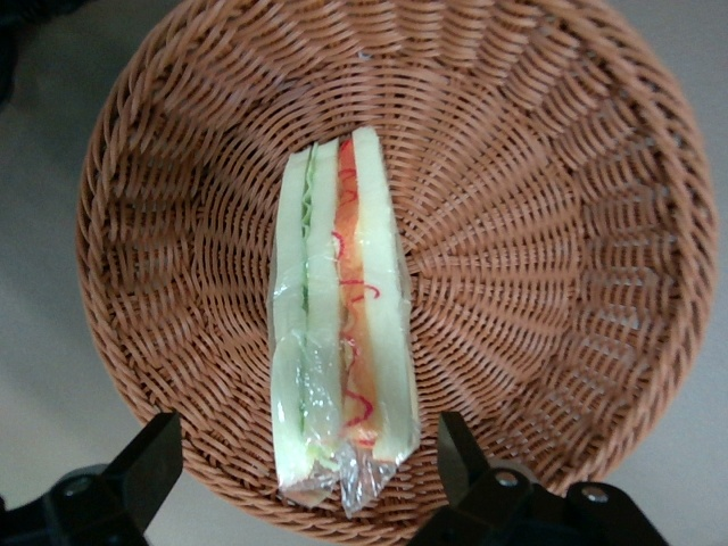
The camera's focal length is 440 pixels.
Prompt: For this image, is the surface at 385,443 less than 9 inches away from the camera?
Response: Yes

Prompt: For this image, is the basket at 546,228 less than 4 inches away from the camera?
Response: No

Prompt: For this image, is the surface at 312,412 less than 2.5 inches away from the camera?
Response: No

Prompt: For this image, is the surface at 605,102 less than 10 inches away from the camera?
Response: Yes

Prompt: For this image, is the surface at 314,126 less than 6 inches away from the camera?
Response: No

